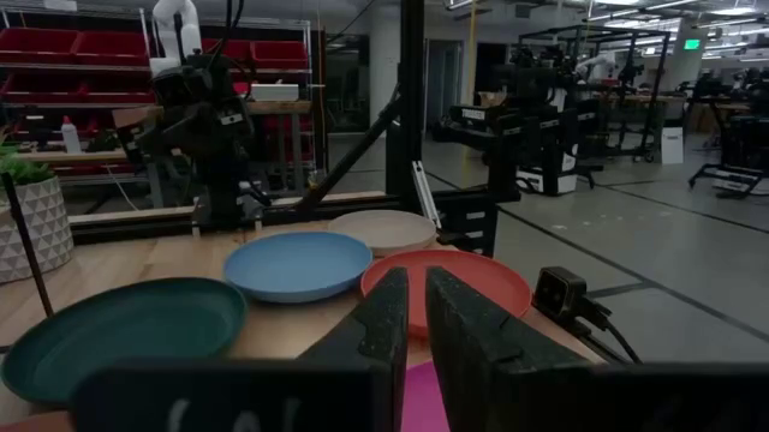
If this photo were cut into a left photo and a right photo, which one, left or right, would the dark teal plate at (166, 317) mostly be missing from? right
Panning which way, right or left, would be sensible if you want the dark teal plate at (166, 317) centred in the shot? left
